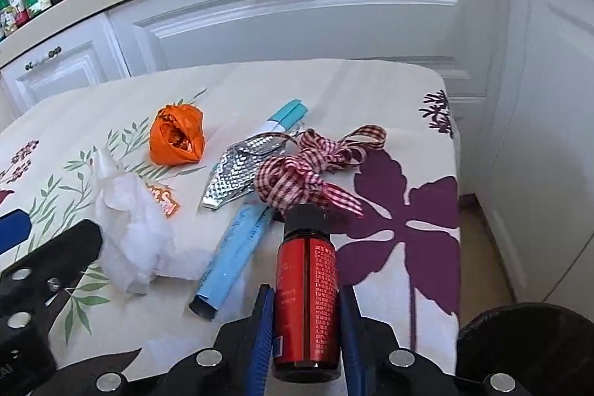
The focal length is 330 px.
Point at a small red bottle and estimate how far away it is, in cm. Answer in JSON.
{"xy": [306, 291], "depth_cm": 11.1}
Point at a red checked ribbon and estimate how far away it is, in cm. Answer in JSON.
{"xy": [306, 173], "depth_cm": 16.0}
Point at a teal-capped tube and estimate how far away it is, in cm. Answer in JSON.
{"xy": [287, 116], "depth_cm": 24.3}
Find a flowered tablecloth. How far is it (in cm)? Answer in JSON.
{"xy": [403, 200], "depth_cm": 18.1}
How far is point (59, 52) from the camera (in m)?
0.507
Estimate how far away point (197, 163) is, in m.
0.232
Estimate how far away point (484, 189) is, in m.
0.798
